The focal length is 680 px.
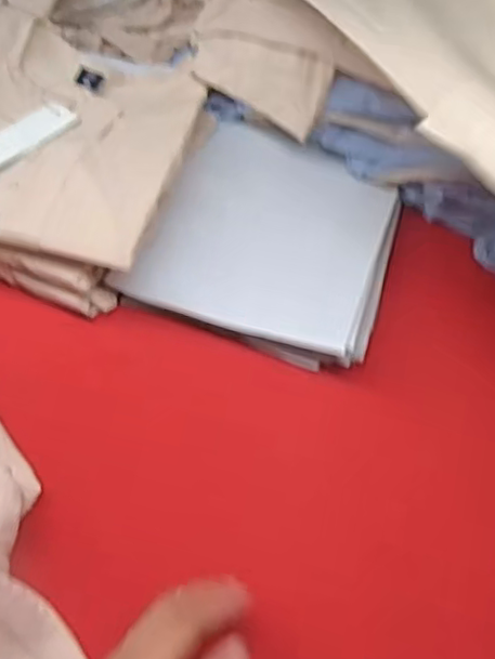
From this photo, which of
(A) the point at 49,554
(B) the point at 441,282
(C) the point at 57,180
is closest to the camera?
(A) the point at 49,554

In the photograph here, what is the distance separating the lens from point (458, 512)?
1.759 ft

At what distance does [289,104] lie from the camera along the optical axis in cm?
60.2

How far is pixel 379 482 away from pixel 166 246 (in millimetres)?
248

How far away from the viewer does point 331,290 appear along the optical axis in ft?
1.814

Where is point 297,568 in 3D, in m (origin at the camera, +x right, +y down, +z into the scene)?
(0.034, 0.172, 0.537)

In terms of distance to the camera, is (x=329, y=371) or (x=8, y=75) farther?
(x=8, y=75)

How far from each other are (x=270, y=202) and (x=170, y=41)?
0.246m

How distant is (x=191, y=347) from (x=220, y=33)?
306mm

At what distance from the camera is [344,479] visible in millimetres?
549

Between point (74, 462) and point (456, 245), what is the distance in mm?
383

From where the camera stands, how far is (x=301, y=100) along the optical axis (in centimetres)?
59.7

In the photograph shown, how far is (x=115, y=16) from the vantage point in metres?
0.749

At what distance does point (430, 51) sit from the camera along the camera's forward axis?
0.452 metres

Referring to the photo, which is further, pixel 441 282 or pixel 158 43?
pixel 158 43

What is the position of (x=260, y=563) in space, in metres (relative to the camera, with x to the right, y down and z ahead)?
(0.007, 0.169, 0.535)

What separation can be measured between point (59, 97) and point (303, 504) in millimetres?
420

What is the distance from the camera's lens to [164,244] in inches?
22.23

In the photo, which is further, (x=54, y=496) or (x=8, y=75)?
(x=8, y=75)

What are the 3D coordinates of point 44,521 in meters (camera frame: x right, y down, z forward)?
(-0.147, 0.134, 0.496)

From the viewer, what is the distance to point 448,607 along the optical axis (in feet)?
1.724

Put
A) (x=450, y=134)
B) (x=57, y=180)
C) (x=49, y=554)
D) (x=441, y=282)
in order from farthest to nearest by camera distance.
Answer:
(x=441, y=282)
(x=57, y=180)
(x=49, y=554)
(x=450, y=134)

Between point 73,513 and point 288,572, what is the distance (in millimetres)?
165
